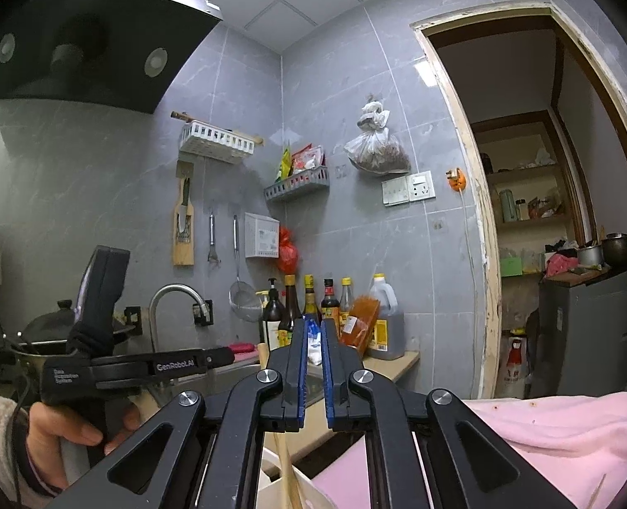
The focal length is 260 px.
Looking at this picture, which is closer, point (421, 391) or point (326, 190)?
point (421, 391)

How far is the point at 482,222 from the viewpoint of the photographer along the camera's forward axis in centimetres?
60.5

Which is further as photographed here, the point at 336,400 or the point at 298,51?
the point at 298,51

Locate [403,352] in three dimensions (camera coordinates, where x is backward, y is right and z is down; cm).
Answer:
(-67.9, 26.4, 28.7)

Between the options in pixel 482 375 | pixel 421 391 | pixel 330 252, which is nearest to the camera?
pixel 482 375

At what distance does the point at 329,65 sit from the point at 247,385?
1.280m

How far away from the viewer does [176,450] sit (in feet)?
0.144

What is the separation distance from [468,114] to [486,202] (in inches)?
61.87

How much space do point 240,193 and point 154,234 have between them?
0.371 m

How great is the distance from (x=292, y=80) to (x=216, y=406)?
1.417 m

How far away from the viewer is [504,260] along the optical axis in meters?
1.422

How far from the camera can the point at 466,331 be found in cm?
61.4

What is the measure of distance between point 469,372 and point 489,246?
370mm

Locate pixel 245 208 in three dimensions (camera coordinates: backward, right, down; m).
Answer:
(-0.933, -0.257, -0.175)

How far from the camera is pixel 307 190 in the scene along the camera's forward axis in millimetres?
950

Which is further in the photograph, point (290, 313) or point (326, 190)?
point (326, 190)

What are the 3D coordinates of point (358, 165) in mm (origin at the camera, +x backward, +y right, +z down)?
(-767, 141, -279)

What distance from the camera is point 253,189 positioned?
970 millimetres

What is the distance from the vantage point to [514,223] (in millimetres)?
1440

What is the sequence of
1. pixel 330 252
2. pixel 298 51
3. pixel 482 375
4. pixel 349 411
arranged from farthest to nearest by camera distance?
pixel 298 51
pixel 330 252
pixel 482 375
pixel 349 411

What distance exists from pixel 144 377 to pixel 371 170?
776mm

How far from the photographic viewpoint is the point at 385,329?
26.46 inches

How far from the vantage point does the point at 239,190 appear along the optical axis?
91.8cm
